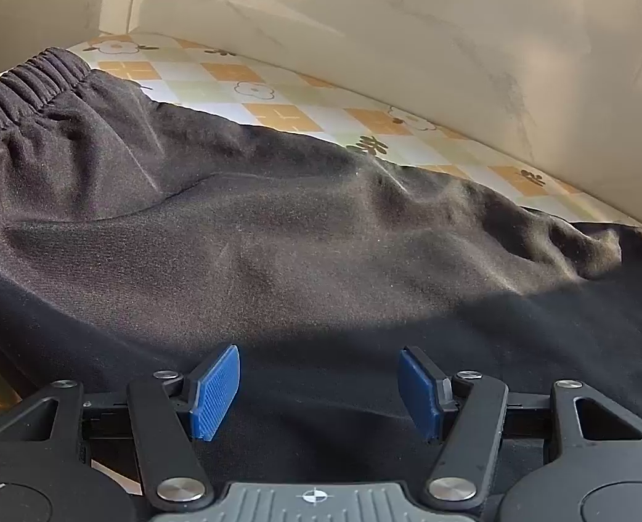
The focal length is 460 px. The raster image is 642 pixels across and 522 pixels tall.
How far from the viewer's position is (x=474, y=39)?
0.451 m

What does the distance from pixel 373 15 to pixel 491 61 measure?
0.474 ft

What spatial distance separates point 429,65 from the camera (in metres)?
0.477

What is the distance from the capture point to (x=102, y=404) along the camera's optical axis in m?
0.087

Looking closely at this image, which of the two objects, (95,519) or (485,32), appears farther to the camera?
(485,32)

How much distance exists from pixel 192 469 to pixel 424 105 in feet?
1.650

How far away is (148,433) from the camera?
0.244 feet

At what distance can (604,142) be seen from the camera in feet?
1.574

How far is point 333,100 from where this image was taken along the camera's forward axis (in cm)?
45.7

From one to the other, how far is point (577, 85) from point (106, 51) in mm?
537

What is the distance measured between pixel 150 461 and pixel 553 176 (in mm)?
565

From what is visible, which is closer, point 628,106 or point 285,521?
point 285,521

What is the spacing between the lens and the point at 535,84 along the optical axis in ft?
1.518

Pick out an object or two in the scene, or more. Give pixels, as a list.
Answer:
- black pants (302,251)

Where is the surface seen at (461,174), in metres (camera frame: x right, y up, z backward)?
(0.131, 0.079, -0.406)

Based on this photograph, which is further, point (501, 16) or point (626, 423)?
point (501, 16)

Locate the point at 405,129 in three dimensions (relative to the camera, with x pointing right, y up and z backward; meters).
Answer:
(0.088, 0.136, -0.455)

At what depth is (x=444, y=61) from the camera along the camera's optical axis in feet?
1.550
